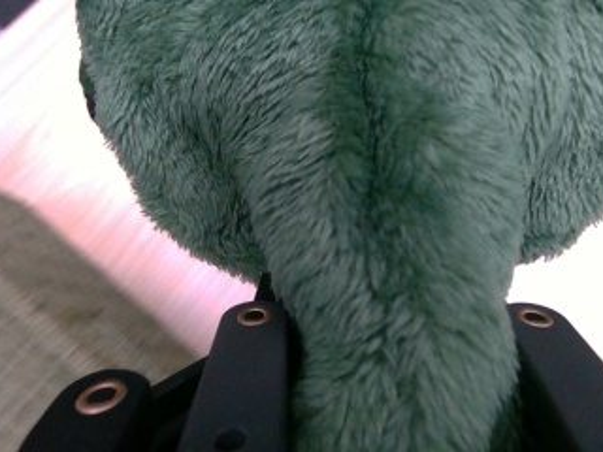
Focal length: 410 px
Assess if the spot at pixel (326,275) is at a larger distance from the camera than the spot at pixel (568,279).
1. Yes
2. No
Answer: 2.
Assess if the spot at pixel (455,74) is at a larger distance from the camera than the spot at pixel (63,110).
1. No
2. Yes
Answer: 1.
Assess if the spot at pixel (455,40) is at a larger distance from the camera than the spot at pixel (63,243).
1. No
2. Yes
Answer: 1.
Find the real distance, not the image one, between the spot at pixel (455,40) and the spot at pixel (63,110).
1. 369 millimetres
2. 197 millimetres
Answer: 1.
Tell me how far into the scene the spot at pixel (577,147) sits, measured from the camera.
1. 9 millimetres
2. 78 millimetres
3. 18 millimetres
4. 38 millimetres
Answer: 2.
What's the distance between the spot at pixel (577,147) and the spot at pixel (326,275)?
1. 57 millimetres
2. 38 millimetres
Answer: 1.
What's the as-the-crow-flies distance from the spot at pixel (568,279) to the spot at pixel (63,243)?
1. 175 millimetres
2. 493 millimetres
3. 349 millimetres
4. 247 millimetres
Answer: 3.
